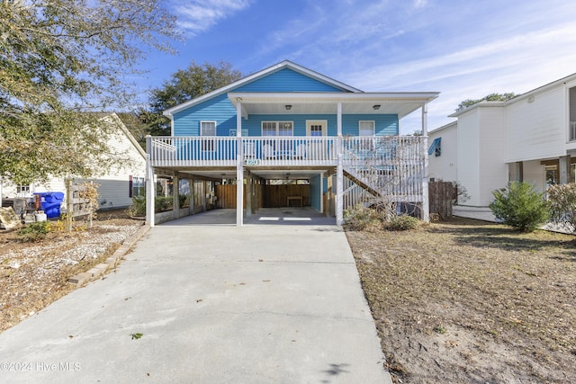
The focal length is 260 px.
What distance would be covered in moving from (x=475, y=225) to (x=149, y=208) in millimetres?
12430

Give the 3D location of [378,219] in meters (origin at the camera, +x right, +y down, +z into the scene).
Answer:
(3.24, 1.00, 9.48)

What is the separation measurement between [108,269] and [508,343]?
628 cm

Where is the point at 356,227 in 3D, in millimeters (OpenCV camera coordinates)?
(2408, 1259, 9266)

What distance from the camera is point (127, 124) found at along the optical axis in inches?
458

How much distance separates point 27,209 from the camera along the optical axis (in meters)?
12.3

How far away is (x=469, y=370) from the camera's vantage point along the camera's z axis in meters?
2.25

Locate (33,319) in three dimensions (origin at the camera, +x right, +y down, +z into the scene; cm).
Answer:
(-316, 159, 330)

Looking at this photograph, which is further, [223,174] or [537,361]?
[223,174]

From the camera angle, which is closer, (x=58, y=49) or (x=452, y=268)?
(x=452, y=268)

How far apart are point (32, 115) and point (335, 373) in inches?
348

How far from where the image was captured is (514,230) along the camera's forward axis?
8508mm

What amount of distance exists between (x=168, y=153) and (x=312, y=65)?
945cm

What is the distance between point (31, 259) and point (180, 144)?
813 centimetres

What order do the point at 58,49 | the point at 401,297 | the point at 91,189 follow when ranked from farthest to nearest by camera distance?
the point at 91,189, the point at 58,49, the point at 401,297

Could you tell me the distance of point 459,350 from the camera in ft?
8.25

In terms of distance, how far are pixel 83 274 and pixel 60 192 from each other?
12526 millimetres

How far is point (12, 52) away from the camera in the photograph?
6.74 m

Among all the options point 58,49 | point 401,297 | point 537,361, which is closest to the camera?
point 537,361

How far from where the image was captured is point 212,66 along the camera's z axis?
2925 centimetres

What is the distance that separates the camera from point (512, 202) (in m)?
8.14

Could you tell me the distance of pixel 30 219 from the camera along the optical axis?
11539 mm
